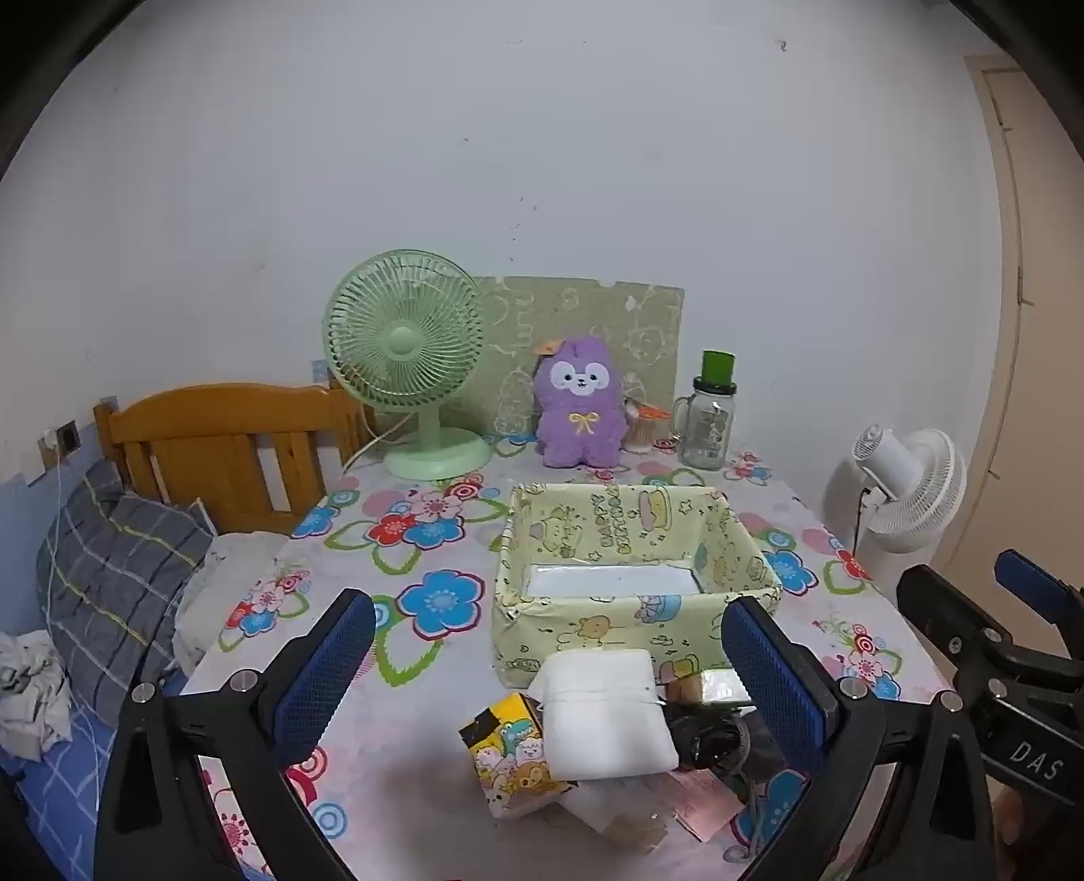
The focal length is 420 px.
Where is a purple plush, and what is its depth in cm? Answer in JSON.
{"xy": [577, 383], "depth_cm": 63.2}
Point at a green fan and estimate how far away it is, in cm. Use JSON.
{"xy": [404, 335], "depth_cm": 45.8}
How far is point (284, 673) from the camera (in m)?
0.066
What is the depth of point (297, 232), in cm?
57.5
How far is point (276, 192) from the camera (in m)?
0.530
